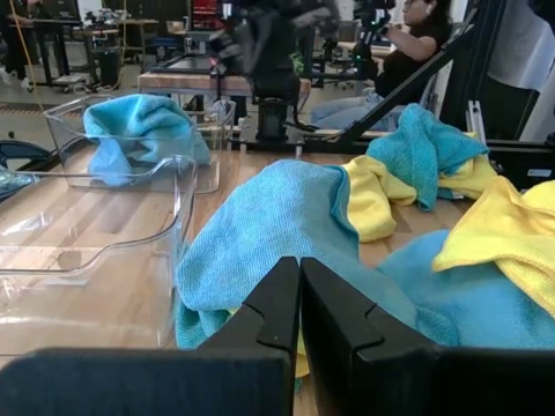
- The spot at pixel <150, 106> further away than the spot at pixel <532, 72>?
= No.
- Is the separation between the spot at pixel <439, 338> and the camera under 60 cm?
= Yes.
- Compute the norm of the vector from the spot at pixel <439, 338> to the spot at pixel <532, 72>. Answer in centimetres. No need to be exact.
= 314
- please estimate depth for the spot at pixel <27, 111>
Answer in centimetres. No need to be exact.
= 417
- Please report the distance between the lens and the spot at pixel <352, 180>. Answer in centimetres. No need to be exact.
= 49
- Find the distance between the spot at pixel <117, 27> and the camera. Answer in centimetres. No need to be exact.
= 439
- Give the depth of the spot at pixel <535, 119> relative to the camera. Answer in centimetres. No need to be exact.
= 272
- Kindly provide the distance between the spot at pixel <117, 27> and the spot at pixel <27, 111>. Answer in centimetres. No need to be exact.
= 143
